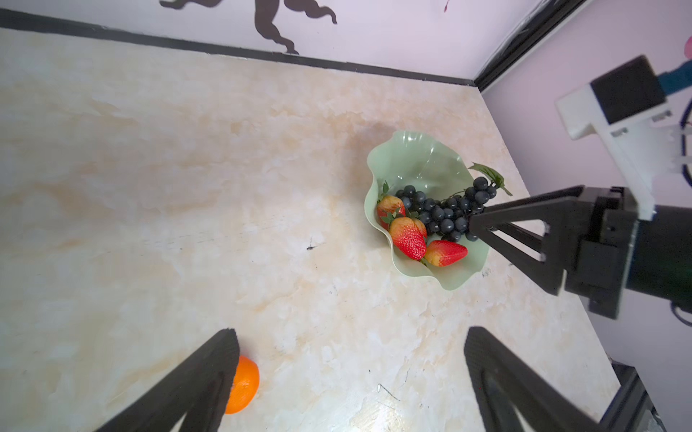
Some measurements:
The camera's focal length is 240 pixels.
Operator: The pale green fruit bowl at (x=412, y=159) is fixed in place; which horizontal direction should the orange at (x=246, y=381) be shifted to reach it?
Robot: right
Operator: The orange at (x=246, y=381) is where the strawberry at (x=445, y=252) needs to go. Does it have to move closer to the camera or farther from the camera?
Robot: closer
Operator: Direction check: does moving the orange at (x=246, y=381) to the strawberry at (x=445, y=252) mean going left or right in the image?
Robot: right
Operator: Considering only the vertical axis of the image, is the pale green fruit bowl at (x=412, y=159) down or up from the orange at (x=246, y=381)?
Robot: up
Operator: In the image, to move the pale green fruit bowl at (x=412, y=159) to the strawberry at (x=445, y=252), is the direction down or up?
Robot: down
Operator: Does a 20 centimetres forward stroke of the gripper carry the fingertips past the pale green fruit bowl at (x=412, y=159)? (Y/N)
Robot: N
